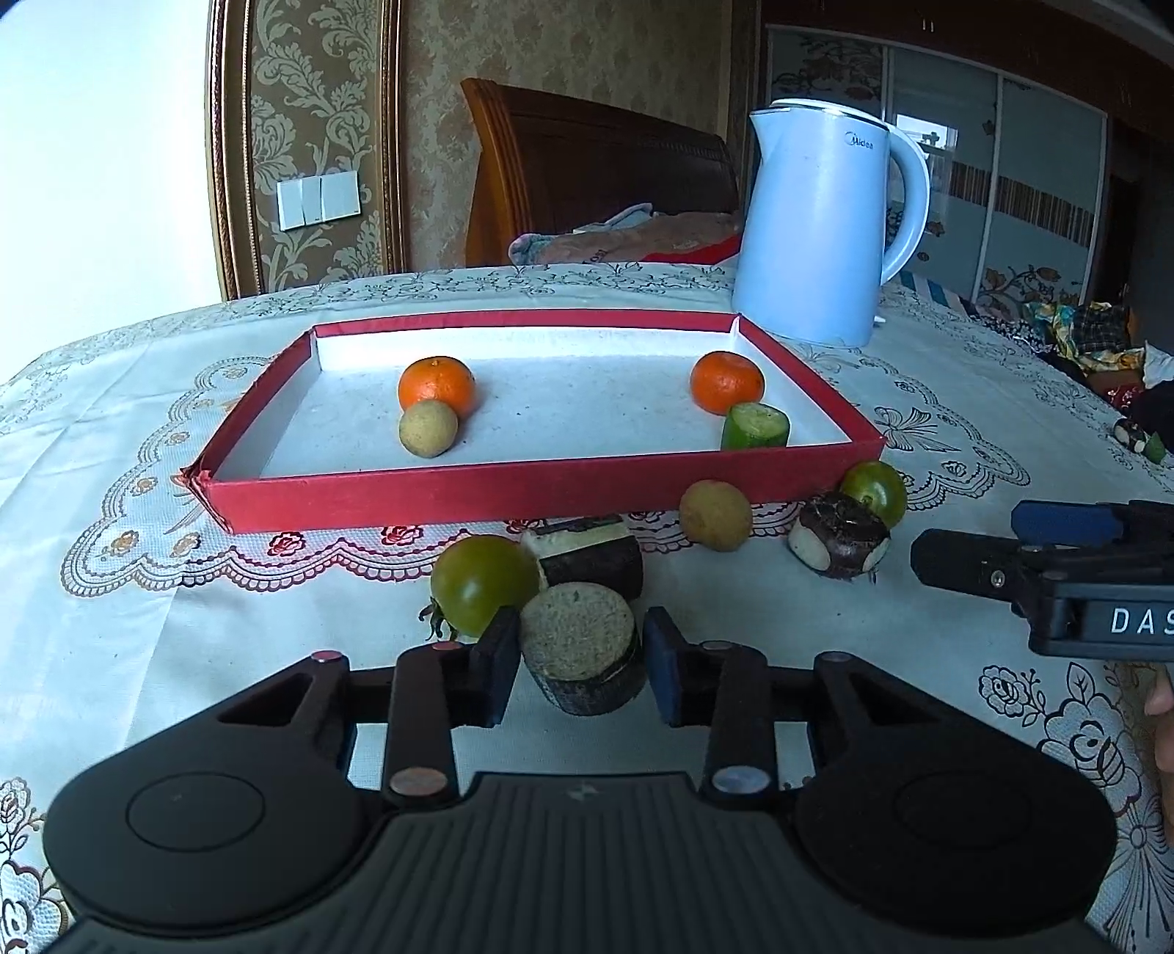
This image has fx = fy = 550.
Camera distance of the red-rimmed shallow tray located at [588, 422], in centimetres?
30.6 cm
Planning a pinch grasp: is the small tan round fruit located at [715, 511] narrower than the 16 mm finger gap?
no
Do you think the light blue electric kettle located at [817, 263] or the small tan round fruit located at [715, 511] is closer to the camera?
the small tan round fruit
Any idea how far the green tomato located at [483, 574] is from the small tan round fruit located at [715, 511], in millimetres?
99 mm
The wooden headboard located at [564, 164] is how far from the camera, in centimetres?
127.9 cm
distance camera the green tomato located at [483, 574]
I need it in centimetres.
16.5 cm
